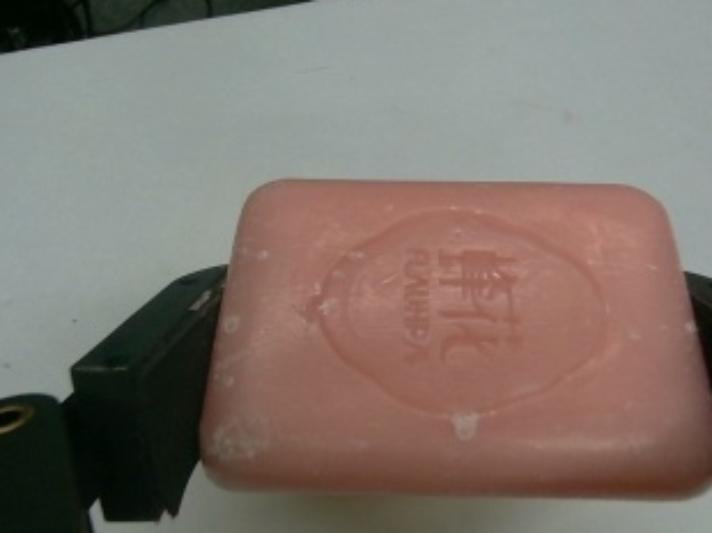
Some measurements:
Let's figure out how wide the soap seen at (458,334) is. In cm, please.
4.9 cm
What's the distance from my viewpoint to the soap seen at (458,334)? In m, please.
0.075 m
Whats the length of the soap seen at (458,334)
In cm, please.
7.5 cm
